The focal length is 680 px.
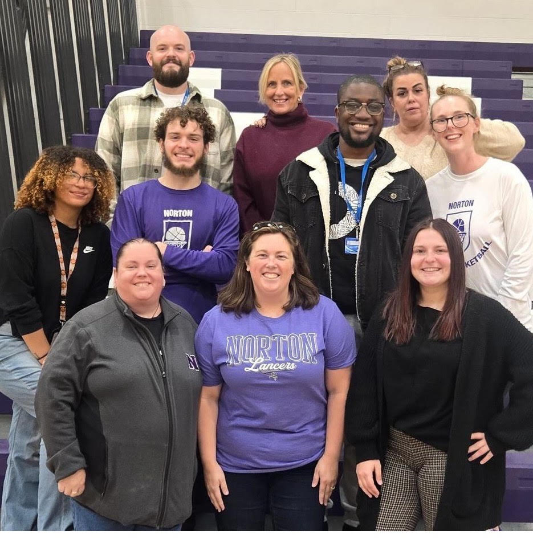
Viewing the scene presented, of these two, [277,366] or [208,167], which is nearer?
[277,366]

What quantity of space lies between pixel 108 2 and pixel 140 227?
292cm

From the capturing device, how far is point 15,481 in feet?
6.34

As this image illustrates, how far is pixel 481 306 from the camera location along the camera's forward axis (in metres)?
1.67

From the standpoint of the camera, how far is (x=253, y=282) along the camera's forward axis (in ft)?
6.01

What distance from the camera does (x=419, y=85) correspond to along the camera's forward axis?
226 centimetres

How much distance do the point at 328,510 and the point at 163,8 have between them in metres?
4.49

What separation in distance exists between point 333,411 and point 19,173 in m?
1.81

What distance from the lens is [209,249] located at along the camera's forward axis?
202 cm

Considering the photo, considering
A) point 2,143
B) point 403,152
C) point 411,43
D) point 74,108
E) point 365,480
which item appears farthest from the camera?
point 411,43

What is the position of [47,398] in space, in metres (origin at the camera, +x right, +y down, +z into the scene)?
(-0.51, 0.29, 1.59)

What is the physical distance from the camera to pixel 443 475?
66.0 inches

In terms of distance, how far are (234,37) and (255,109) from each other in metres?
1.61

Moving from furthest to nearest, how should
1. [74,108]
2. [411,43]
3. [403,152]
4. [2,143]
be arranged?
1. [411,43]
2. [74,108]
3. [2,143]
4. [403,152]

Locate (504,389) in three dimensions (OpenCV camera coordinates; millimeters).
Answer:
(609, 297, 1740)

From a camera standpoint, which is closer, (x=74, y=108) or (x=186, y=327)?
(x=186, y=327)

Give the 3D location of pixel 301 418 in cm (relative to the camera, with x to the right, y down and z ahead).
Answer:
(9, 38, 179)

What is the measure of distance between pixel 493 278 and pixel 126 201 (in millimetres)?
1092

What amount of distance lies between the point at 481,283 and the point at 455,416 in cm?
45

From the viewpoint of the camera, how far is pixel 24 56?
2953 mm

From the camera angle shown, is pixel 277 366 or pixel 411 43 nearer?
pixel 277 366

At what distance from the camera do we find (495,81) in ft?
13.9

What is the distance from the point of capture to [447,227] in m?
1.70
